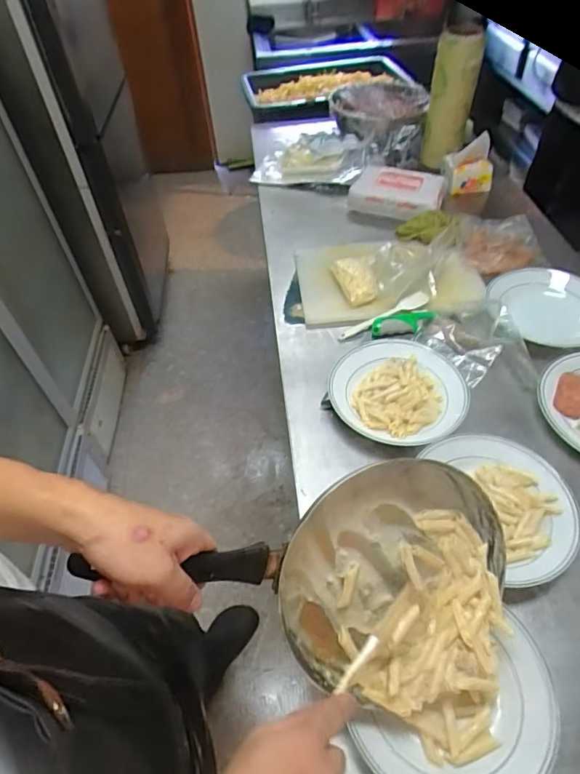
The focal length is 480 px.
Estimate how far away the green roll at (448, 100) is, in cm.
125.0
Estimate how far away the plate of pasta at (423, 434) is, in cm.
81.4
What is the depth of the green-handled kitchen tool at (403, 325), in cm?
92.9
